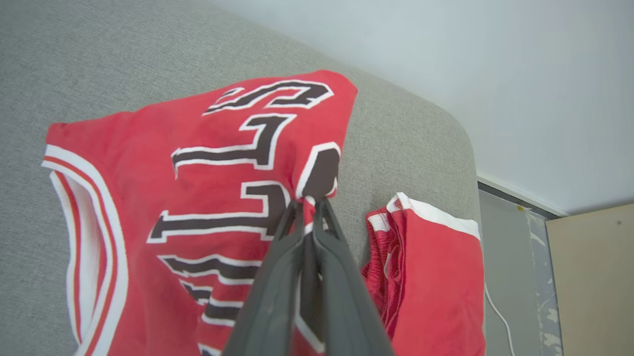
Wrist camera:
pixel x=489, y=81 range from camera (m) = 0.499
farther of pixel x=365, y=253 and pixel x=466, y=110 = pixel x=466, y=110
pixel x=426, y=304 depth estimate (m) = 0.212
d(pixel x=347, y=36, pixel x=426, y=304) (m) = 0.482
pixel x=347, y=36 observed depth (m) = 0.468
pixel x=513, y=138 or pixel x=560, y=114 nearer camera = pixel x=560, y=114
